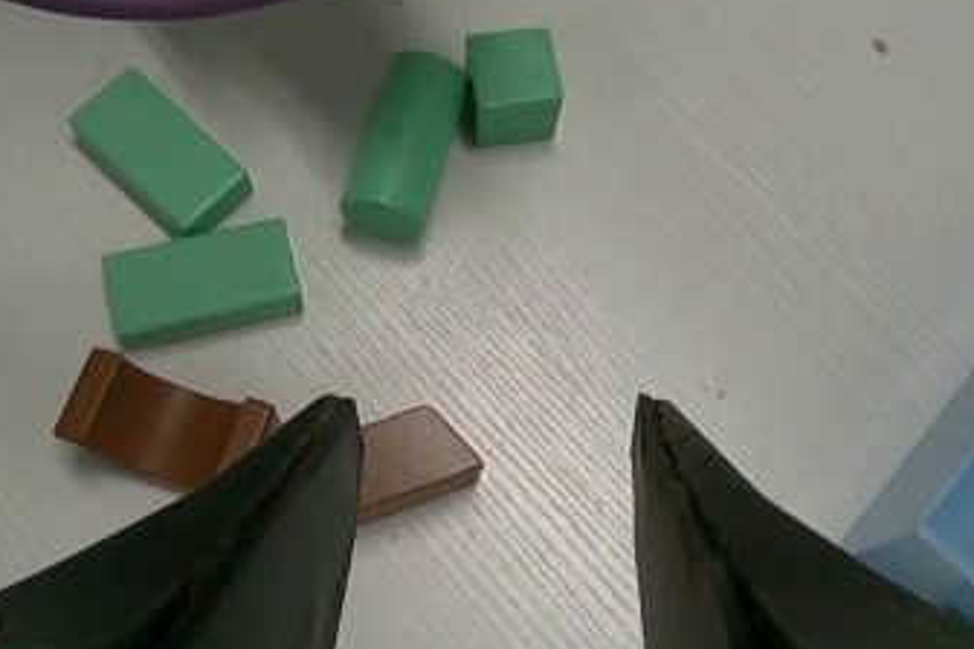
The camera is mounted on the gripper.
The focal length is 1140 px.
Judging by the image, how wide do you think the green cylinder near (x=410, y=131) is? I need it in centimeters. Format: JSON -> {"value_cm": 2.9}
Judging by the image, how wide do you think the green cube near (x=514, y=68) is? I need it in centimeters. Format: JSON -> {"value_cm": 3.1}
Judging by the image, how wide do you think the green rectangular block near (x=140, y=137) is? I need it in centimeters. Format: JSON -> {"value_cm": 3.2}
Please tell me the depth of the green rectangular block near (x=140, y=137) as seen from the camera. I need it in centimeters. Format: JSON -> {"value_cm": 38.3}
